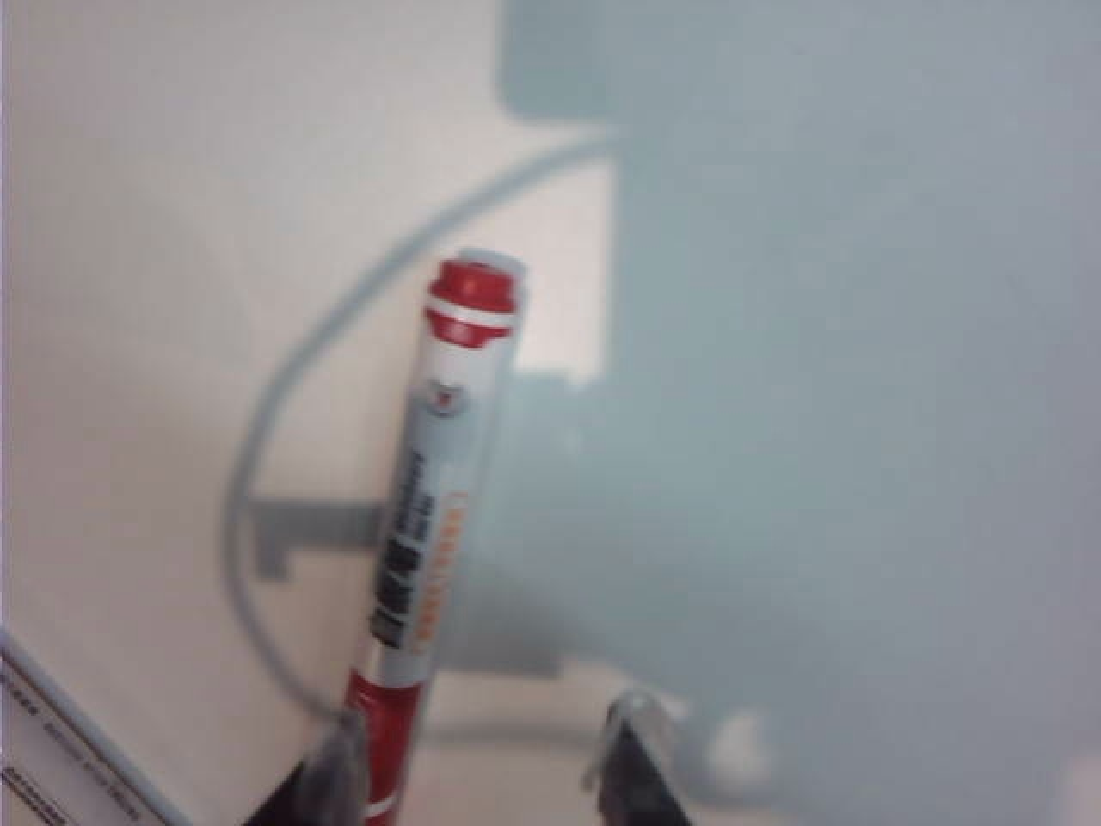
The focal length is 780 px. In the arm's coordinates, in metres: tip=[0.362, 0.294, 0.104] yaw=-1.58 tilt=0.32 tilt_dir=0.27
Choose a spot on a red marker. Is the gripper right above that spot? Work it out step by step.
Red marker: pixel (468, 322)
Going straight down, the gripper lands at: (547, 528)
Error right in the image ≈ -0.012 m
Error up in the image ≈ 0.041 m
Image right, in the arm's axes = (cos(yaw), sin(yaw)) = (cos(-1.58), sin(-1.58)) = (-0.009, -1.000)
Image up, in the arm's axes = (-sin(yaw), cos(yaw)) = (1.000, -0.009)
Move = error right × image right + error up × image up = -0.012 × (-0.009, -1.000) + 0.041 × (1.000, -0.009) = (0.041, 0.012) m
Target = tip + move = (0.362, 0.294) + (0.041, 0.012) = (0.403, 0.306) m
Distance to move = √(0.041² + 0.012²) = 0.043 m
Lined up (within 0.02 m)? 0.043 ≥ 0.02, so no
